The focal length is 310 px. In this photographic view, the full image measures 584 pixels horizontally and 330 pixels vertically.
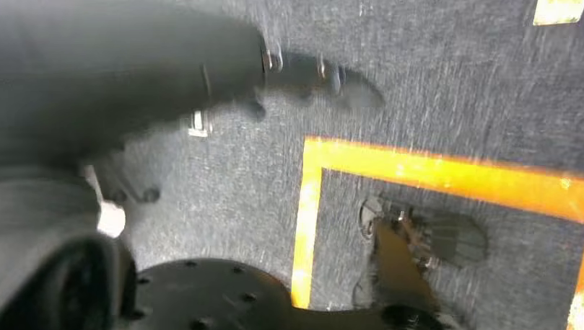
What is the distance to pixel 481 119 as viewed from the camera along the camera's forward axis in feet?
1.577

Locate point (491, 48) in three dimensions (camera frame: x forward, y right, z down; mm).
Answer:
(467, 305, -178)

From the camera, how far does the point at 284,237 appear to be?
738mm

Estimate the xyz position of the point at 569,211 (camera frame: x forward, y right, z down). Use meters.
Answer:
(0.421, 0.385, 0.065)

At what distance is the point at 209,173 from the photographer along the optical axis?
2.925 feet

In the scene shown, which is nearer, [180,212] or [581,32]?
[581,32]

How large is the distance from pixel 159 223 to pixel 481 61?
1010 millimetres

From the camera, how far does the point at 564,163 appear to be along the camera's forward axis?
422mm

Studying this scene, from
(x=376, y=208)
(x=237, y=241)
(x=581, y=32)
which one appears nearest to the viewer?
(x=581, y=32)

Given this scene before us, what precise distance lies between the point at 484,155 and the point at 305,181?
346mm

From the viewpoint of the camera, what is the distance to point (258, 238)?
0.789m

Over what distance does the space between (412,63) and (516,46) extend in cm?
15.0

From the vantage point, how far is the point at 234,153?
0.827 meters

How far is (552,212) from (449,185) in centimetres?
14.0

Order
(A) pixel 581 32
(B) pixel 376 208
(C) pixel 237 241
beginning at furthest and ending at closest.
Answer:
(C) pixel 237 241 > (B) pixel 376 208 > (A) pixel 581 32

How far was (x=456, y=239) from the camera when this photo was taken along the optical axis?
49.6 centimetres

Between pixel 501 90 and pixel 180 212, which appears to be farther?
pixel 180 212

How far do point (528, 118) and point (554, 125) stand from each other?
0.032 m

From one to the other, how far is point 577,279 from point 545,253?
0.047m

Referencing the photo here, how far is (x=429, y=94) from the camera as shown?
20.66 inches

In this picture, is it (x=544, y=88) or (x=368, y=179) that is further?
(x=368, y=179)

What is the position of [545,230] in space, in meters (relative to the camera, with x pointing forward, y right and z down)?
(0.438, 0.366, 0.094)

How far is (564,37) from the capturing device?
417 millimetres
